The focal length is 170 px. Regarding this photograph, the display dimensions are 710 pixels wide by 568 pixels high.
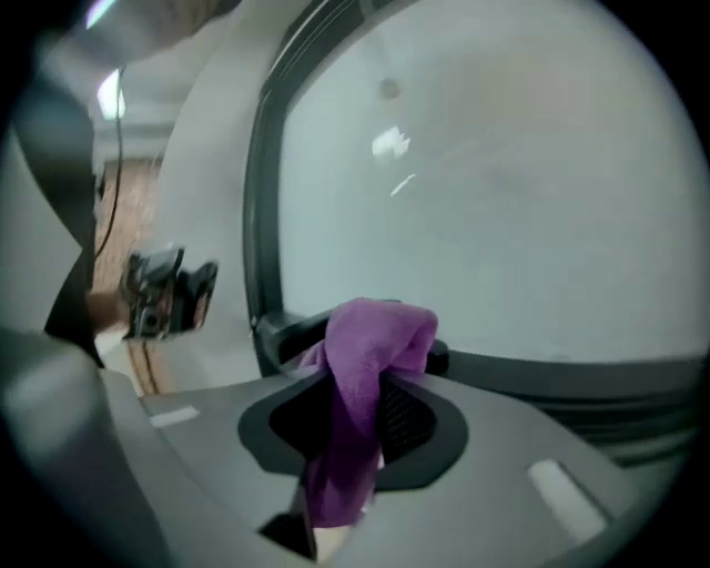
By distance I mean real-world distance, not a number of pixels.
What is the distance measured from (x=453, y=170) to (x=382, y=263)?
0.145 meters

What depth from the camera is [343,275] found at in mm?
288

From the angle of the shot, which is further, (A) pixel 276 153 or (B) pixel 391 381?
(A) pixel 276 153

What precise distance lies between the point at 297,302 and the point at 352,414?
1.218 ft

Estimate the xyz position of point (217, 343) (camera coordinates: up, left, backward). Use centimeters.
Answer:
(-18.8, 42.1, -40.9)

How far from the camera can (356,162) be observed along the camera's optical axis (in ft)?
0.798

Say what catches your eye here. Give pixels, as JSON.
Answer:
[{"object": "cloth", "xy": [364, 383]}]

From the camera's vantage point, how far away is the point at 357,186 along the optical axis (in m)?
0.247

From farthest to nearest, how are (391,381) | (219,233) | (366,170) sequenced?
(219,233), (366,170), (391,381)

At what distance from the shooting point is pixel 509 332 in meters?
0.128

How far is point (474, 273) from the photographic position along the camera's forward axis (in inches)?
5.92

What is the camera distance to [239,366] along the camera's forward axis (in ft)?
1.452

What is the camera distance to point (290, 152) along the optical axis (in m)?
0.409

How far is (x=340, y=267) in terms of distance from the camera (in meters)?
0.293

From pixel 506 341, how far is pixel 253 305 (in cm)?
55.4

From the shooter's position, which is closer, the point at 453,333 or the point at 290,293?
the point at 453,333

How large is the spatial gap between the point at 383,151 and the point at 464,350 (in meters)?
0.282

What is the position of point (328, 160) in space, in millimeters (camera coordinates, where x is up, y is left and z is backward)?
(243, 54, -290)
